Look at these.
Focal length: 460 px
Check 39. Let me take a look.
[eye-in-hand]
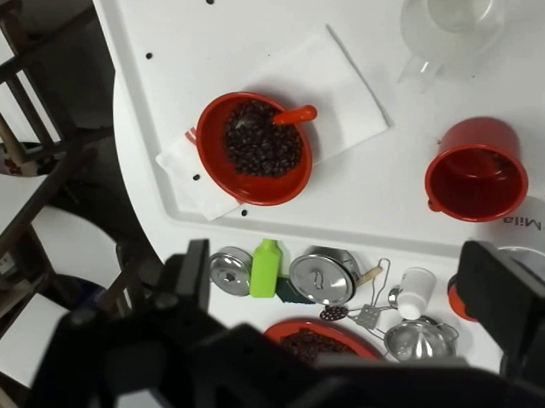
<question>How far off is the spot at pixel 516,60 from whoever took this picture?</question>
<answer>Approximately 0.473 m.</answer>
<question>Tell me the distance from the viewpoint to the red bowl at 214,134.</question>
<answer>Approximately 0.615 m.</answer>
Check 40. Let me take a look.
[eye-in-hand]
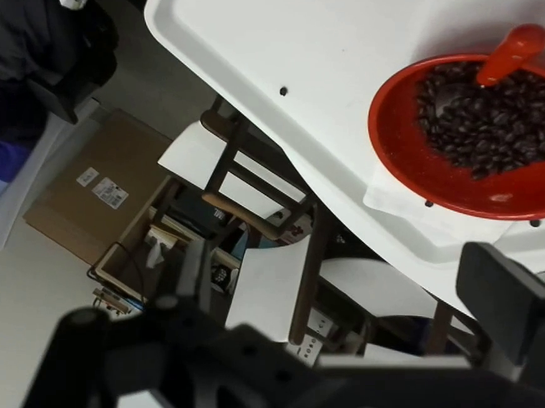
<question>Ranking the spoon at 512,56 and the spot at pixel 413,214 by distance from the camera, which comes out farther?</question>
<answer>The spot at pixel 413,214.</answer>
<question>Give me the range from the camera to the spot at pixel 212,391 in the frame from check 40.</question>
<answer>Approximately 0.094 m.</answer>
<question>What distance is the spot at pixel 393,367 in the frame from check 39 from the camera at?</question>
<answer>Approximately 0.099 m.</answer>
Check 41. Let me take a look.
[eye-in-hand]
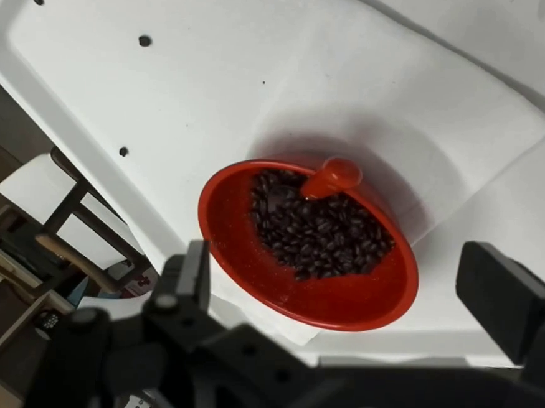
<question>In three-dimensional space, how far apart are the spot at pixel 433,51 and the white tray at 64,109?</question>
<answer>Approximately 0.330 m.</answer>
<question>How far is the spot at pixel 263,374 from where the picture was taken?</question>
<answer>Approximately 0.084 m.</answer>
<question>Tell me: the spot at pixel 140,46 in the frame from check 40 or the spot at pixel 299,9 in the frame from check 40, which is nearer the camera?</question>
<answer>The spot at pixel 299,9 in the frame from check 40.</answer>
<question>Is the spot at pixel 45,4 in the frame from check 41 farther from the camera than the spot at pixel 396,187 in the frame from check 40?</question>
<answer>No.</answer>
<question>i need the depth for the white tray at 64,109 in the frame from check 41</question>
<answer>Approximately 0.421 m.</answer>
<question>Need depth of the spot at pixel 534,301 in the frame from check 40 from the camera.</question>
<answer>Approximately 0.129 m.</answer>
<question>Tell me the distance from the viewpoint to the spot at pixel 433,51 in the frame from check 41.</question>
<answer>Approximately 0.251 m.</answer>
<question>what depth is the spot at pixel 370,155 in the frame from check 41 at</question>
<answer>Approximately 0.305 m.</answer>
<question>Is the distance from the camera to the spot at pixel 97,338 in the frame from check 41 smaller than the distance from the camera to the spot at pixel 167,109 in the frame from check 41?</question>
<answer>Yes.</answer>
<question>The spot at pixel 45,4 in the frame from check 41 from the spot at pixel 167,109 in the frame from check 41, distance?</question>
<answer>Approximately 0.124 m.</answer>
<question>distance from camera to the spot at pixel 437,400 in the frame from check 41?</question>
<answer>Approximately 0.089 m.</answer>
